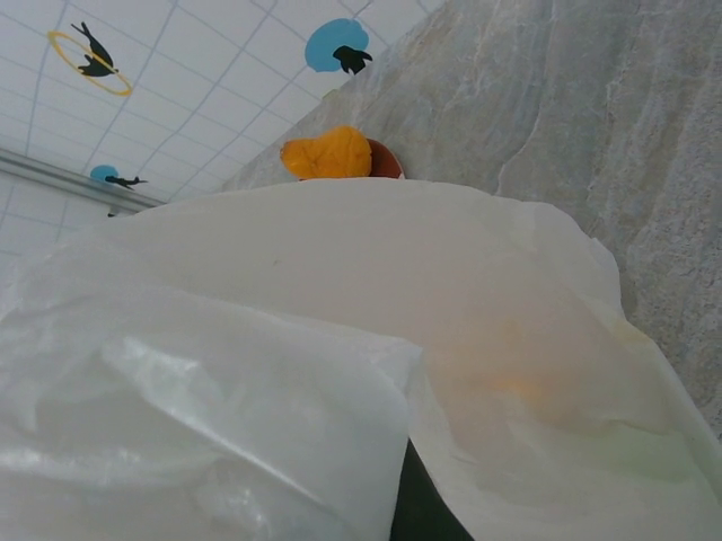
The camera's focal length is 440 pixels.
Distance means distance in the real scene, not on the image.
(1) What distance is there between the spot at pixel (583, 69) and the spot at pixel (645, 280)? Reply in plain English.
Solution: I get 5.9 in.
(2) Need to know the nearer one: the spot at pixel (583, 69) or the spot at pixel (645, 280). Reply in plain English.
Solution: The closer one is the spot at pixel (645, 280).
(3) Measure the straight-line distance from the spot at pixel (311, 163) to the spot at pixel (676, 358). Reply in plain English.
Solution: About 12.1 in apart.
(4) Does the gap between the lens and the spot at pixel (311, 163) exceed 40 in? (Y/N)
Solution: N.
